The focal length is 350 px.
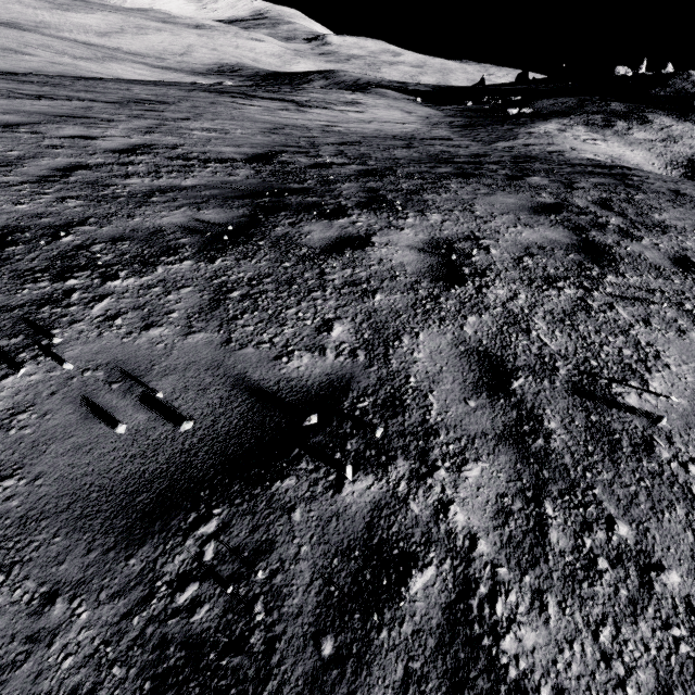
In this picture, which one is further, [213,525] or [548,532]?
[548,532]

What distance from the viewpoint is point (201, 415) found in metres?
1.74

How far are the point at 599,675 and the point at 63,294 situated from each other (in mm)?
3419

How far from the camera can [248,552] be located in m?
1.29

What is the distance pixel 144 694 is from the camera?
987 millimetres

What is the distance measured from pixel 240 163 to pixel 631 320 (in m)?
6.12

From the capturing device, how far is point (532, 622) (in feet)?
3.95

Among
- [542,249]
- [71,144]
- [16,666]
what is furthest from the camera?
[71,144]

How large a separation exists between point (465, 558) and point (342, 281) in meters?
2.12

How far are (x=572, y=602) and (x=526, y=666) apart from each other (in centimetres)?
30

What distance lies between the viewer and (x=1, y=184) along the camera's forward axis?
394 cm

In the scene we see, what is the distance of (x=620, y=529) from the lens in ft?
4.88

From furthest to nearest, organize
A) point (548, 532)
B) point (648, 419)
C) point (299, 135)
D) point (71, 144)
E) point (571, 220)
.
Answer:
point (299, 135) > point (71, 144) > point (571, 220) > point (648, 419) > point (548, 532)

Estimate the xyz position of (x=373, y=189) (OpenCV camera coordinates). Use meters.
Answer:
(0.40, -2.45, 5.39)

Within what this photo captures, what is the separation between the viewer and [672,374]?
2412 mm

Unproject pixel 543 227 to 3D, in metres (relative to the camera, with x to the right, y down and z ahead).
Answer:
(2.60, -1.59, 4.62)

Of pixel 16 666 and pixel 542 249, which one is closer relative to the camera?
pixel 16 666

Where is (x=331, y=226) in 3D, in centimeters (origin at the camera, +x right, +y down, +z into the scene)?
(-17, -133, 383)

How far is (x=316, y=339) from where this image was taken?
228 centimetres

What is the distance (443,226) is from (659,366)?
255cm

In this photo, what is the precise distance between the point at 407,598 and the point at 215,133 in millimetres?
9708

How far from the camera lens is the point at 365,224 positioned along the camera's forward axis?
13.0ft

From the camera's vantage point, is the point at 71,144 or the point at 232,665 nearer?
the point at 232,665
